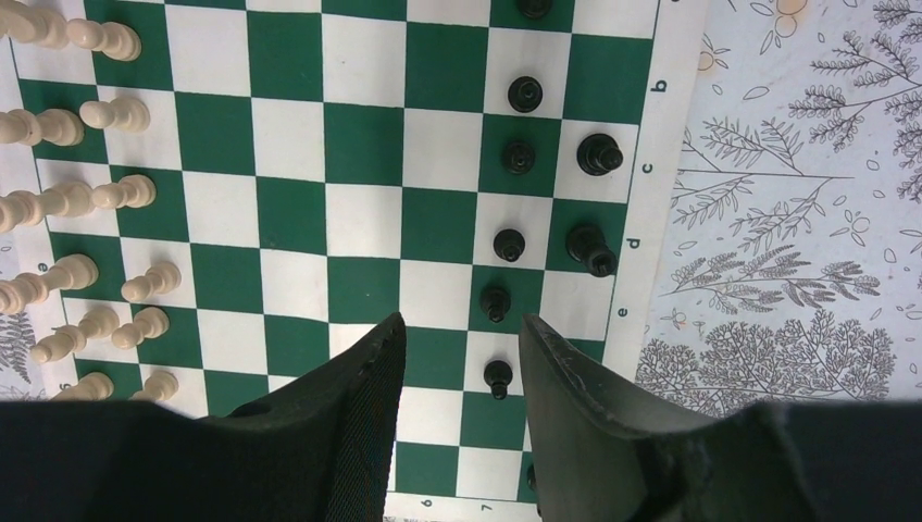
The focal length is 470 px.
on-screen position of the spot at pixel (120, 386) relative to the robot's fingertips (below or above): Below.
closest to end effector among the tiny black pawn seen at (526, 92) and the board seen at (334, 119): The tiny black pawn.
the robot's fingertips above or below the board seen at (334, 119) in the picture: Below.
